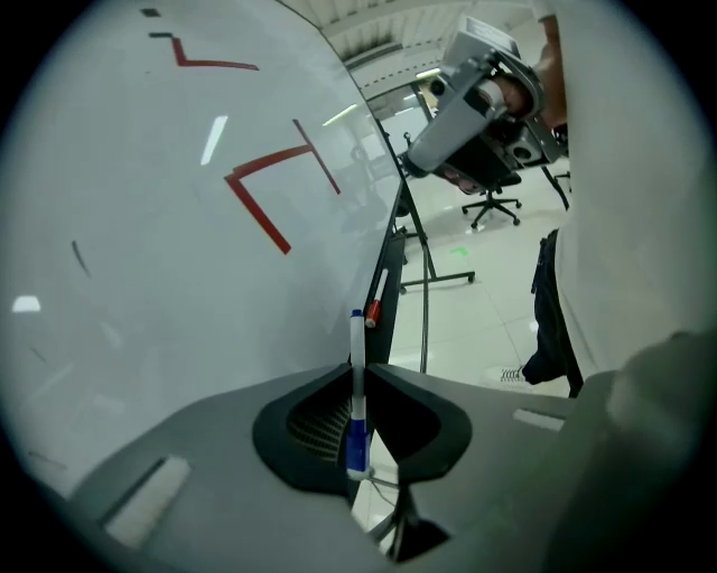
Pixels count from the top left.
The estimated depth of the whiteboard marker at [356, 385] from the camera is 4 inches.
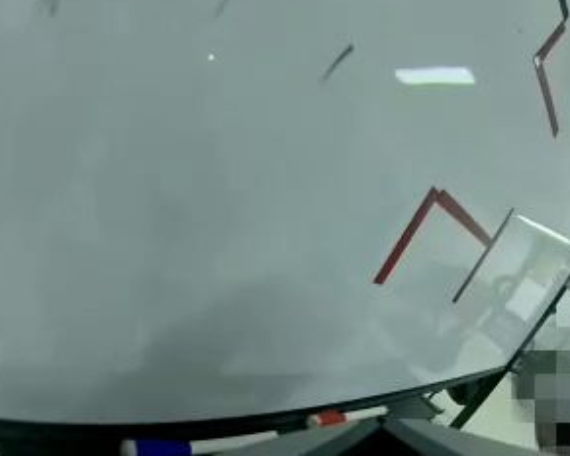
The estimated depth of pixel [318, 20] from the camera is 5 inches.
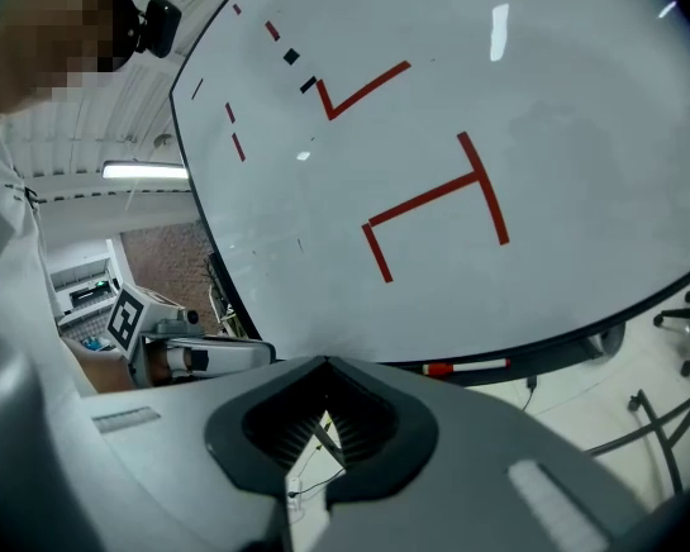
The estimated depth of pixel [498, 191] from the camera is 6 inches.
